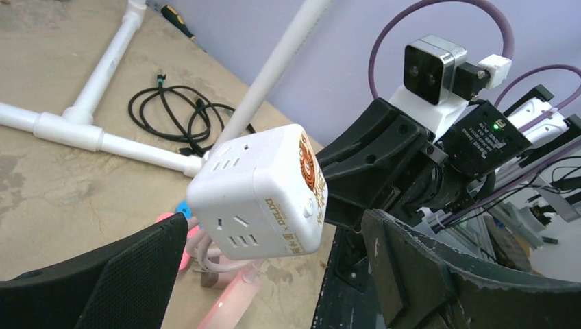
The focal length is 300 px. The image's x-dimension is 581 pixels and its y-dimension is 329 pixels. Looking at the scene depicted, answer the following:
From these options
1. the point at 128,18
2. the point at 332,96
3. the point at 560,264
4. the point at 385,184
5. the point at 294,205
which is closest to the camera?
the point at 294,205

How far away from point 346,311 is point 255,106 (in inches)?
13.87

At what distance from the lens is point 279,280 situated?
445 mm

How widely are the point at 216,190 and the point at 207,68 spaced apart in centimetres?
62.5

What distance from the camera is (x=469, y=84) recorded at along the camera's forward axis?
0.677ft

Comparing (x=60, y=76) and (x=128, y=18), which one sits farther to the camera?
(x=128, y=18)

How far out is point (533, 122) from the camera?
0.405m

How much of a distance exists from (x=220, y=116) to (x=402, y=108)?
423mm

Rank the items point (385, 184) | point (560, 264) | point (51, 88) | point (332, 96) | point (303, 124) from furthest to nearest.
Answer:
point (560, 264) → point (303, 124) → point (332, 96) → point (51, 88) → point (385, 184)

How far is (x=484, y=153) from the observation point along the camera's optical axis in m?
0.260

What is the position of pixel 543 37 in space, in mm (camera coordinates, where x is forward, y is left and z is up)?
(562, -480, 250)

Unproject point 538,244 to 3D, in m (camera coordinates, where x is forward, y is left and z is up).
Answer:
(1.246, -1.042, -0.331)

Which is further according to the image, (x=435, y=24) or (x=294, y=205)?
(x=435, y=24)

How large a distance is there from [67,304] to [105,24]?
0.678 m

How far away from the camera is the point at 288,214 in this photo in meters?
0.136

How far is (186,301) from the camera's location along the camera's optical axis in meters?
0.351

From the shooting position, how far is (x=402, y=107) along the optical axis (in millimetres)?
245

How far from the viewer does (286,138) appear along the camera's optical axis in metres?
0.152

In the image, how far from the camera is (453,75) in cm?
21.3

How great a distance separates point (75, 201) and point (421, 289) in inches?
15.67

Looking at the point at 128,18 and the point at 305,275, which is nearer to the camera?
the point at 305,275

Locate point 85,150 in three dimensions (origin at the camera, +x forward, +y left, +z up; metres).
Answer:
(0.394, 0.283, 0.022)

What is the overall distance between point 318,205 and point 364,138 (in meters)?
0.097
